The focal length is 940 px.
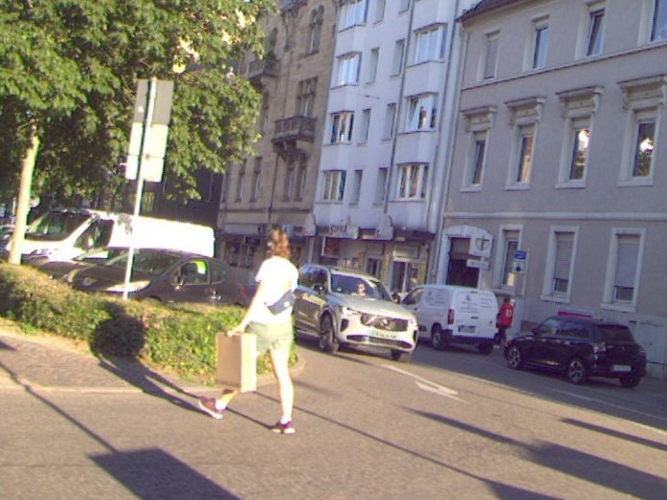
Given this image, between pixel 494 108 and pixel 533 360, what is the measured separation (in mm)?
13353

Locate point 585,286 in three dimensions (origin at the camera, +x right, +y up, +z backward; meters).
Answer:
(7.62, -1.07, -28.25)

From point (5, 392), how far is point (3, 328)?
4759mm

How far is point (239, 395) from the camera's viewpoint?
841 cm

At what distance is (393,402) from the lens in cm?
1218

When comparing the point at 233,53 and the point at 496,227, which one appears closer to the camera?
the point at 233,53

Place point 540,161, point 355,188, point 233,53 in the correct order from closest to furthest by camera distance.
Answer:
point 233,53 → point 540,161 → point 355,188

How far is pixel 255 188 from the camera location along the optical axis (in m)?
57.6

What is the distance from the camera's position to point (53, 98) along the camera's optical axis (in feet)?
51.3

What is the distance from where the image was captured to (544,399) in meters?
16.5

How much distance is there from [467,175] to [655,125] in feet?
33.0

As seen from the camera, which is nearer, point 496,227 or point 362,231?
point 496,227

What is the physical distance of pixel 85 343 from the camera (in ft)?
39.1

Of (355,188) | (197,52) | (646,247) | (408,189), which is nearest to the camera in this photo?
(197,52)

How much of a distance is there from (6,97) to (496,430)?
33.3ft

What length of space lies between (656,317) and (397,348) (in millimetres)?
9580

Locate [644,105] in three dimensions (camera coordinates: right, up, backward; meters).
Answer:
(9.00, 4.02, -27.00)

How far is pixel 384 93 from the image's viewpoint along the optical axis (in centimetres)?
4233

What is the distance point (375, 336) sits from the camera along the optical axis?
62.3 ft

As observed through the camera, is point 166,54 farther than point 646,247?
No

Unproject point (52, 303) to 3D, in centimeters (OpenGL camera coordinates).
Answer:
(-369, -68, -1256)

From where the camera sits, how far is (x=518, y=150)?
3276 cm

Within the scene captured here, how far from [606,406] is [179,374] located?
8954 millimetres
